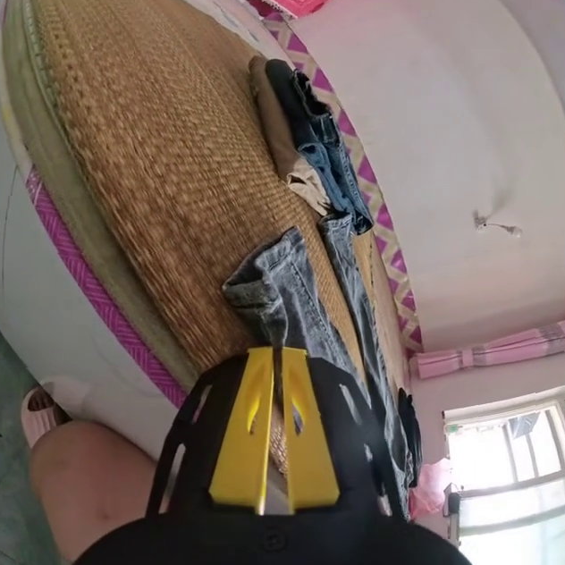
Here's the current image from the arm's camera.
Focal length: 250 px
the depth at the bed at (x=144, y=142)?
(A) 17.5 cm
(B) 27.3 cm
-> (B) 27.3 cm
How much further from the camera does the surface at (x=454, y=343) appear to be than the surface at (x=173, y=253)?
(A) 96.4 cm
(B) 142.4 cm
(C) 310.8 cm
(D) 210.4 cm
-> (C) 310.8 cm
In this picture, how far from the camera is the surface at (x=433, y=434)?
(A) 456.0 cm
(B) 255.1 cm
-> (B) 255.1 cm
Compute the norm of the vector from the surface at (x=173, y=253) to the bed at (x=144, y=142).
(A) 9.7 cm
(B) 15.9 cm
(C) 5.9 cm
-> (B) 15.9 cm
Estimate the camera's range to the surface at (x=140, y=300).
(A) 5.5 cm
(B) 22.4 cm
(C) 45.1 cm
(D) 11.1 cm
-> (B) 22.4 cm
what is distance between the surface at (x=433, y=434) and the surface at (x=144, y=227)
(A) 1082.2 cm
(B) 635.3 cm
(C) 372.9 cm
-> (C) 372.9 cm
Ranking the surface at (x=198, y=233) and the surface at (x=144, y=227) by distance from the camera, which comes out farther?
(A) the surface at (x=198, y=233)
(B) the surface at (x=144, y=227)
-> (A) the surface at (x=198, y=233)
